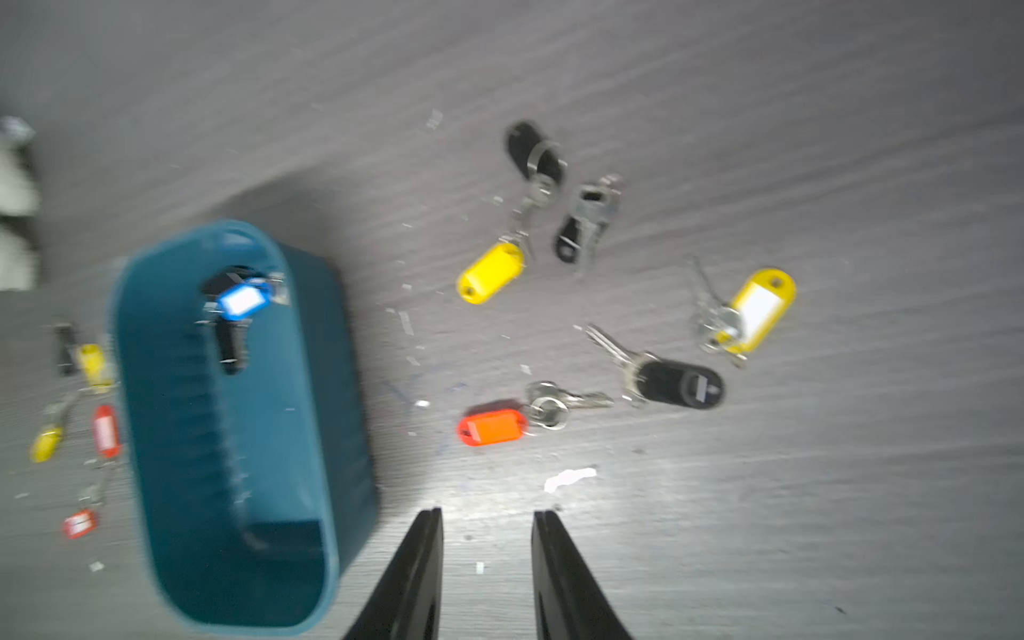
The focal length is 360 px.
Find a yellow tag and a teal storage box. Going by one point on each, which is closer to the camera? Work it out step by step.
Yellow tag: at (499, 265), depth ~ 24.0 cm
Teal storage box: at (247, 447), depth ~ 30.5 cm
Comparison: 24.0 < 30.5
Closer to the camera: yellow tag
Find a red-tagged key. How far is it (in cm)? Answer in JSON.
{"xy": [104, 423], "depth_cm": 38.7}
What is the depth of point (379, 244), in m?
0.276
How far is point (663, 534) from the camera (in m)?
0.224
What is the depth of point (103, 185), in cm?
37.3
